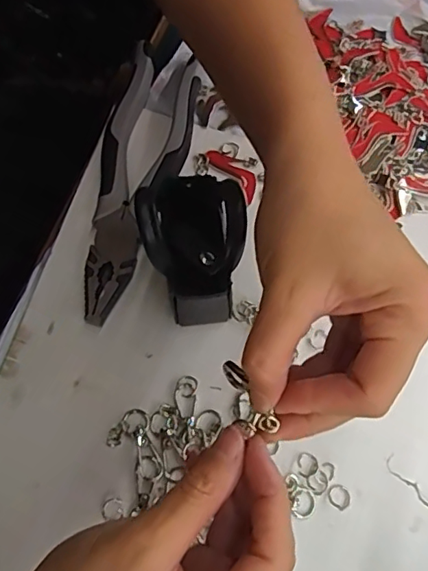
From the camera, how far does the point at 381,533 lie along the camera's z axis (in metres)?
0.299

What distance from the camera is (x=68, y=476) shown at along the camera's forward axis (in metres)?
0.303

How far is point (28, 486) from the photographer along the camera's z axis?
30.0cm

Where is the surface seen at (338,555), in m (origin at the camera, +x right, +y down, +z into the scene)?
(0.067, 0.144, 0.295)

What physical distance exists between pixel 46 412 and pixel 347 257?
20.5 cm

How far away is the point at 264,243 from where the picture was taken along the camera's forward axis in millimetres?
215

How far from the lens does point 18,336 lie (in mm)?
322

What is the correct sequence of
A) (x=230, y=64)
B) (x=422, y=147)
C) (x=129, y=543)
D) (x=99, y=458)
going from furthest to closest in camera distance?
1. (x=422, y=147)
2. (x=99, y=458)
3. (x=230, y=64)
4. (x=129, y=543)

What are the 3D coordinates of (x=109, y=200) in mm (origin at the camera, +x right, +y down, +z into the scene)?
(-66, -53, 329)

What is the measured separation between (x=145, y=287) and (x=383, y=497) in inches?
7.15

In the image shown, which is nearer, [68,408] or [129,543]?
[129,543]

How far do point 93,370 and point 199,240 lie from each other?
114mm

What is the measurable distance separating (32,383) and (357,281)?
20.8 centimetres

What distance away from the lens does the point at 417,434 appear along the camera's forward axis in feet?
1.032

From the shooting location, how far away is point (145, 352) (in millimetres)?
323

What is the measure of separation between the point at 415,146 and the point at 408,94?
0.135ft

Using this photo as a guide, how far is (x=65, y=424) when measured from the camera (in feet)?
1.023

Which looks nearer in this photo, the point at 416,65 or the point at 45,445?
the point at 45,445

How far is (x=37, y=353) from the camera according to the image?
0.320 metres

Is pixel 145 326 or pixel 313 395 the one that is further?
pixel 145 326

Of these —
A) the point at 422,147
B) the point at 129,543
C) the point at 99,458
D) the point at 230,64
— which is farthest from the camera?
the point at 422,147

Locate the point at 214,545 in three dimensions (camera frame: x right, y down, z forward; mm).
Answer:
(0, 112, 238)

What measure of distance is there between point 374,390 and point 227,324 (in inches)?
5.49
